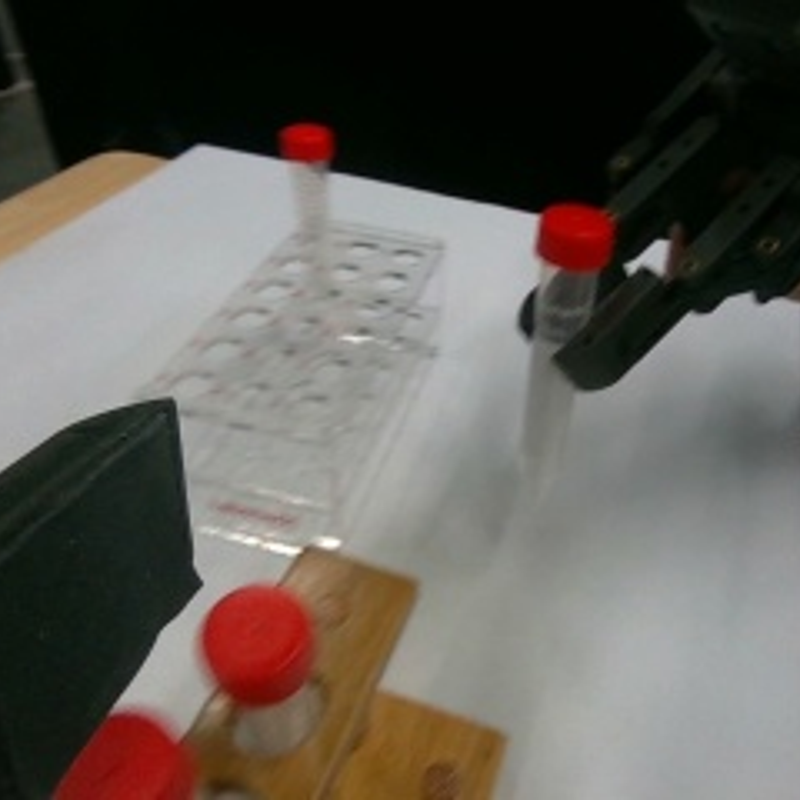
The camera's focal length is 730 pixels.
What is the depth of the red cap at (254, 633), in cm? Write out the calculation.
Physical size ~ 2.2 cm
Edges: (234, 592), (286, 696)
Size in the image = sqrt((286 - 234)**2 + (696 - 592)**2) = 116 px
Distance = focal length * physical size / size in the image = 730 * 2.2 / 116 = 13.8 cm
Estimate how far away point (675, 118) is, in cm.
24.2
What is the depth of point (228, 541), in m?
0.308
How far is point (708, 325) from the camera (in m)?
0.461
